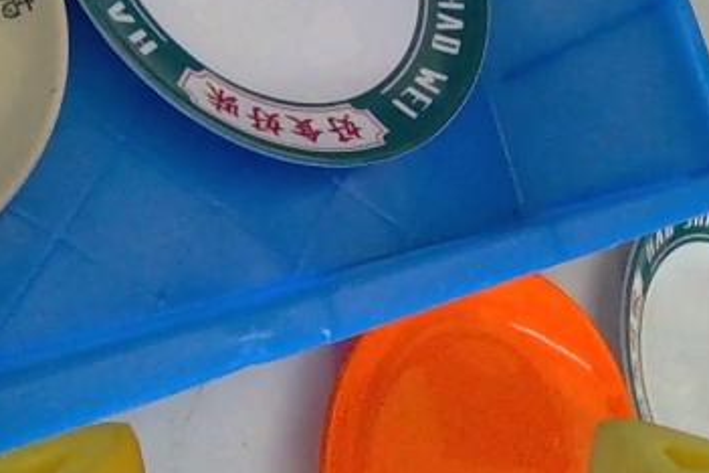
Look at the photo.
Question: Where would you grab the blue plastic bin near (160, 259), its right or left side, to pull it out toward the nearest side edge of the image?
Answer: Left.

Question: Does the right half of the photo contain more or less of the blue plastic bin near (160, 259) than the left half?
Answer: Less.

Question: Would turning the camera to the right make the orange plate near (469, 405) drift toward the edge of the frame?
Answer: No.

